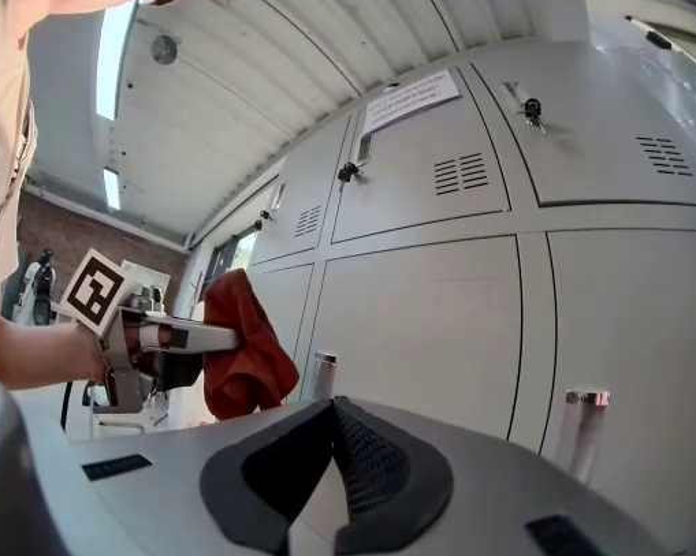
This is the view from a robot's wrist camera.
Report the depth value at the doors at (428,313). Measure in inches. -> 8.3 inches
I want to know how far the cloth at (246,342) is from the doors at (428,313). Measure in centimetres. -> 19.7 centimetres
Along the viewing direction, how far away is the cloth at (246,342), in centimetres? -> 19.8 centimetres
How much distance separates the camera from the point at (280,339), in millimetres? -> 344 millimetres
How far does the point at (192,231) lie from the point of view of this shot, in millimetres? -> 3468 millimetres
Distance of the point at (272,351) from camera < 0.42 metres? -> yep
